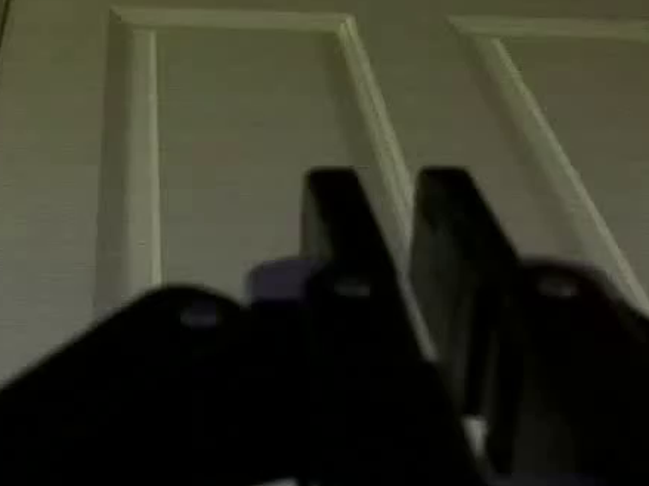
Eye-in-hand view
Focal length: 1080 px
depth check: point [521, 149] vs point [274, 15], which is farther Point [274, 15].
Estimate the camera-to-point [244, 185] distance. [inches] Around 35.2 inches.
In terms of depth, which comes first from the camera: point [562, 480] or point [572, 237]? Point [562, 480].
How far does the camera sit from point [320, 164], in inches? Around 36.6 inches.
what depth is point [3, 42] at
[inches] Around 41.0 inches.
